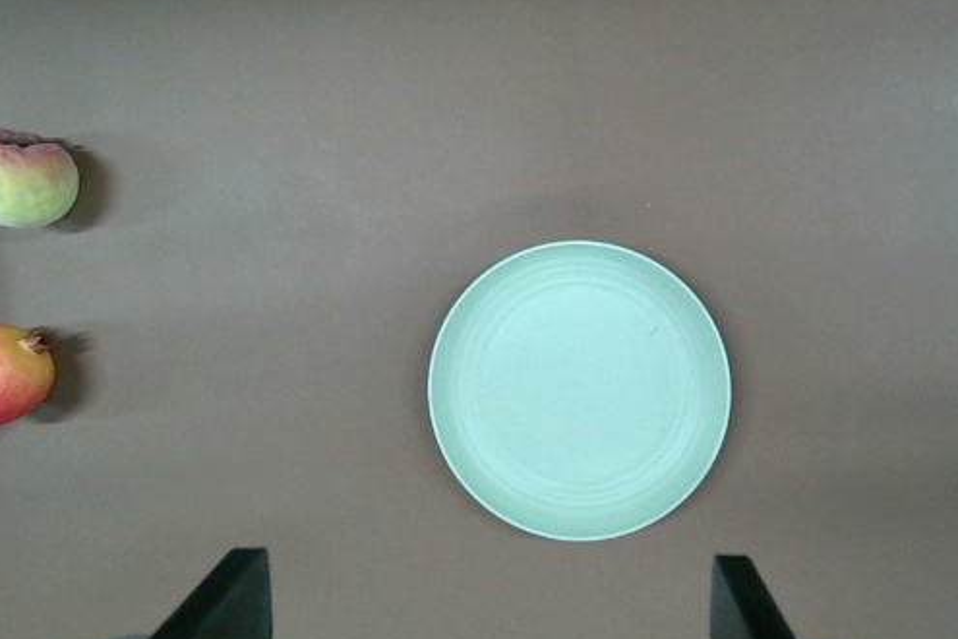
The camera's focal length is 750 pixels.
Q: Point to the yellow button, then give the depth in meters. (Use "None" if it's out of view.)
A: None
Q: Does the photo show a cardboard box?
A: No.
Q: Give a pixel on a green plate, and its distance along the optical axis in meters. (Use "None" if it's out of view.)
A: (579, 390), 0.578 meters
